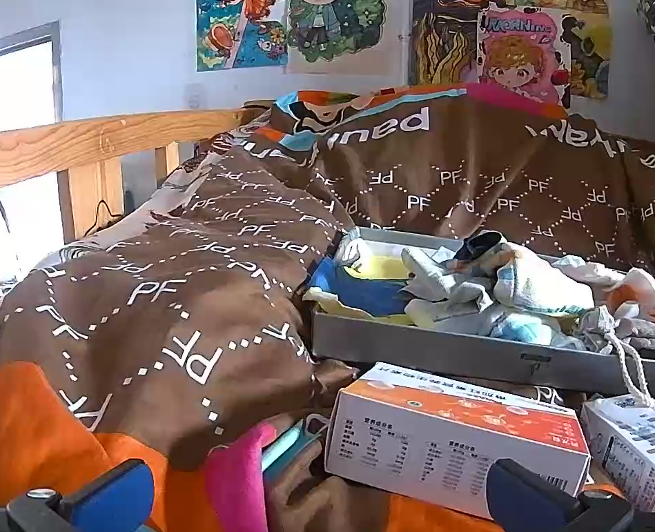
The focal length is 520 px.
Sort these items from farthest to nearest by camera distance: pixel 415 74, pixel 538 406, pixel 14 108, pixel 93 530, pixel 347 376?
pixel 14 108, pixel 415 74, pixel 347 376, pixel 538 406, pixel 93 530

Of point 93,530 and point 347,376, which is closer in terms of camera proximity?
point 93,530

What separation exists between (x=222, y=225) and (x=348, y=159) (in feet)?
1.031

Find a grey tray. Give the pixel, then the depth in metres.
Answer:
(487, 351), 0.354 metres

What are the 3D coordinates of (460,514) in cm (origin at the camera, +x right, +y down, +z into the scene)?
(6.5, 11.7, 22.2)

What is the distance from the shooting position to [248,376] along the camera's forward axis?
0.293 metres

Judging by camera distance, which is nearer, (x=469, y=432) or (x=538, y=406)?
(x=469, y=432)

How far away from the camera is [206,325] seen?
0.957 feet

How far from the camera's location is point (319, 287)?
0.414m

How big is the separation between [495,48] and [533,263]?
0.996 m

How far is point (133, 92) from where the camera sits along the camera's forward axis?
1.359 meters

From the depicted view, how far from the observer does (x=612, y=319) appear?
0.373m

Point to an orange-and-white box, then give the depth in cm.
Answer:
(453,437), 22.4 cm

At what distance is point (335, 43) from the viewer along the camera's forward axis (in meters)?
1.240

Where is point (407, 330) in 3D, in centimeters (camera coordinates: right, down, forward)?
(5.7, 4.5, 36.3)

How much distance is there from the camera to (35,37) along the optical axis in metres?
1.355

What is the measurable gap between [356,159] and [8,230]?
139.0 centimetres

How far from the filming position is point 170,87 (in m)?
1.341

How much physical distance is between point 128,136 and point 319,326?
17.65 inches
